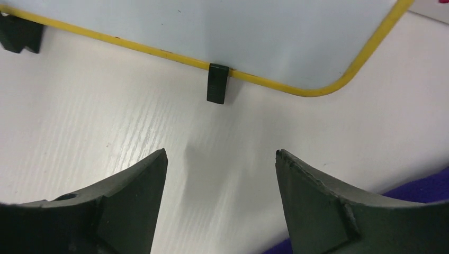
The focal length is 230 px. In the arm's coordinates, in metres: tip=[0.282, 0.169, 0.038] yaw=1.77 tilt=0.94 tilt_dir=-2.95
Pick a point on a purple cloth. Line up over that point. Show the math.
Purple cloth: pixel (428, 190)
Where the gripper would land: (220, 151)
Offset right in the image: about 0.153 m
Offset up in the image: about -0.029 m
Image right, in the arm's axes = (cos(yaw), sin(yaw)) = (cos(1.77), sin(1.77)) = (-0.198, 0.980)
Image up, in the arm's axes = (-sin(yaw), cos(yaw)) = (-0.980, -0.198)
Move = offset right * image right + offset up * image up = 0.153 * (-0.198, 0.980) + (-0.029) * (-0.980, -0.198) = (-0.002, 0.156) m
Target = tip + move = (0.282, 0.169) + (-0.002, 0.156) = (0.280, 0.325) m
Distance to move = sqrt((-0.002)^2 + 0.156^2) = 0.156 m
Lined up before moving (within 0.02 m)? 0.156 >= 0.02, so no
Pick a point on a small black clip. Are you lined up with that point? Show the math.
Small black clip: pixel (218, 71)
Where the gripper would land: (220, 151)
Offset right in the image: about 0.000 m
Offset up in the image: about 0.053 m
Image right, in the arm's axes = (cos(yaw), sin(yaw)) = (cos(1.77), sin(1.77)) = (-0.198, 0.980)
Image up, in the arm's axes = (-sin(yaw), cos(yaw)) = (-0.980, -0.198)
Move = offset right * image right + offset up * image up = 0.000 * (-0.198, 0.980) + 0.053 * (-0.980, -0.198) = (-0.052, -0.010) m
Target = tip + move = (0.282, 0.169) + (-0.052, -0.010) = (0.230, 0.159) m
Distance to move = sqrt((-0.052)^2 + (-0.010)^2) = 0.053 m
Lined up (within 0.02 m)? 0.053 >= 0.02, so no
